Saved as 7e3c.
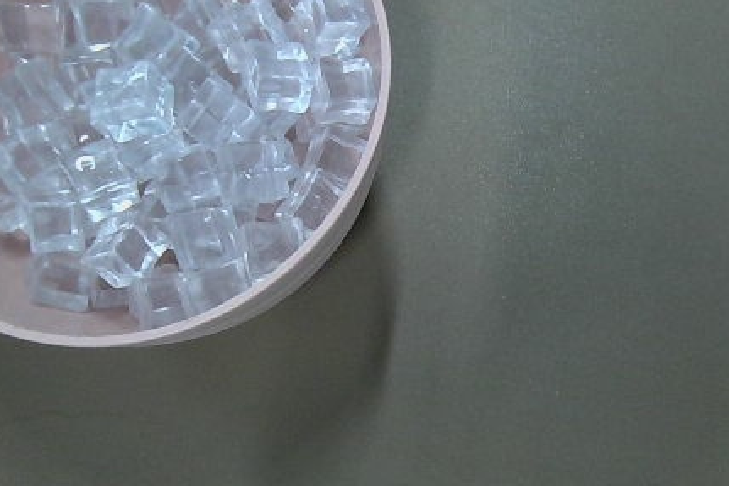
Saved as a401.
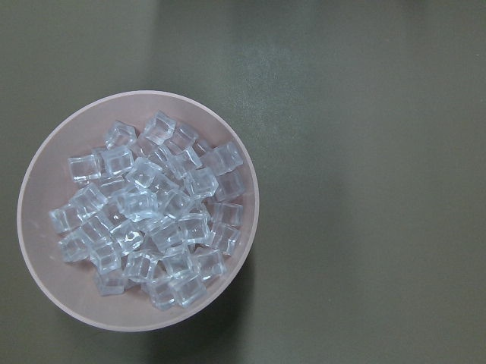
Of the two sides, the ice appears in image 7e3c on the left.
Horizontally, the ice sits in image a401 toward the left.
